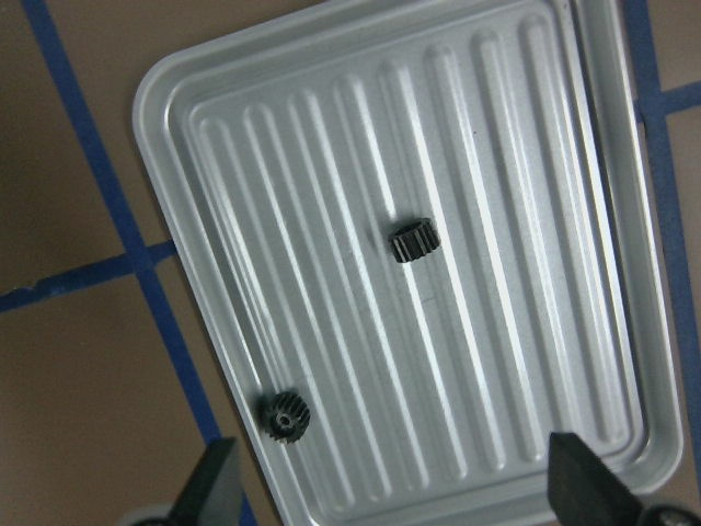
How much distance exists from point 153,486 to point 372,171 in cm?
20.0

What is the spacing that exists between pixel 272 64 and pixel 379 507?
8.84 inches

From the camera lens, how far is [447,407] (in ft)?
0.832

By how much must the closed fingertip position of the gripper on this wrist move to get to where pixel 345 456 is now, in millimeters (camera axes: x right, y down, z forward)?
(-15, 42, 101)

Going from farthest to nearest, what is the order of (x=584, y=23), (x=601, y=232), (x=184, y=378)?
1. (x=184, y=378)
2. (x=601, y=232)
3. (x=584, y=23)

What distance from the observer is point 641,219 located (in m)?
0.224

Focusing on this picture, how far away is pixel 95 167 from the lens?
22.8 cm

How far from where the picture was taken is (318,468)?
263 millimetres

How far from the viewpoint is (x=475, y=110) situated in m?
0.219

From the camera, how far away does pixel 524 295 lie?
23.9 centimetres

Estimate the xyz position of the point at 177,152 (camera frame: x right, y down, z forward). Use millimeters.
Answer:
(-76, -48, 223)

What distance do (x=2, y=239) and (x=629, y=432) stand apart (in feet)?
1.047

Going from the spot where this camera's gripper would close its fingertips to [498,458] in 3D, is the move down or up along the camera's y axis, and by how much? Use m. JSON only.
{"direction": "down", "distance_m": 0.042}

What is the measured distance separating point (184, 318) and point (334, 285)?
0.245ft

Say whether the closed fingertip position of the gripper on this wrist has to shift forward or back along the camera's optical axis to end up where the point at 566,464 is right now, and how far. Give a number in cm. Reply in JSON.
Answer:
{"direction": "back", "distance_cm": 2.7}

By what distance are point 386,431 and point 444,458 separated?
0.034 metres

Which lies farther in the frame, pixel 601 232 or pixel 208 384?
pixel 208 384

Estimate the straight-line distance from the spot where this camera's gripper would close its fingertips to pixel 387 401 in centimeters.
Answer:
9.4

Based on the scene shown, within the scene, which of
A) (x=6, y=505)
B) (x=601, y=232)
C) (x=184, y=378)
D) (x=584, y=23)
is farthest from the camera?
(x=6, y=505)

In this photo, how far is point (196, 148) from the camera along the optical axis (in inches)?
8.82

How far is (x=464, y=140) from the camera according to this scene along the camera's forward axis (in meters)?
0.222

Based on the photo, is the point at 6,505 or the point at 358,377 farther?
the point at 6,505

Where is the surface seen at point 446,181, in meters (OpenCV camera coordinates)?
(0.042, -0.036, 0.226)

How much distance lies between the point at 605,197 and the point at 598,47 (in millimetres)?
63

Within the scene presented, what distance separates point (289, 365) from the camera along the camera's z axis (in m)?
0.249

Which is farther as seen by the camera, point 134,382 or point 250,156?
point 134,382

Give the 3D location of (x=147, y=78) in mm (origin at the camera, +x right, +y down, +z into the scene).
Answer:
(-84, -75, 207)
